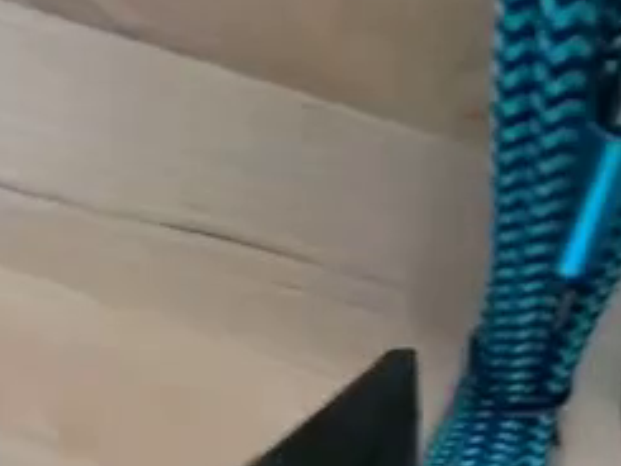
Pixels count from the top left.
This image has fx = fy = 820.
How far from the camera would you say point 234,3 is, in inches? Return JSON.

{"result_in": 2.7}

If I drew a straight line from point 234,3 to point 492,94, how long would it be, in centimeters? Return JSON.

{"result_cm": 2.2}

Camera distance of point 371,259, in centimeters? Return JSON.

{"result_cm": 7.8}

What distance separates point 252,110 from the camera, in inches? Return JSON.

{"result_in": 2.9}

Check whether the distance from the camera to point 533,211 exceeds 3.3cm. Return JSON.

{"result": true}

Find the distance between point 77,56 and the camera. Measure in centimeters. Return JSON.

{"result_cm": 7.7}

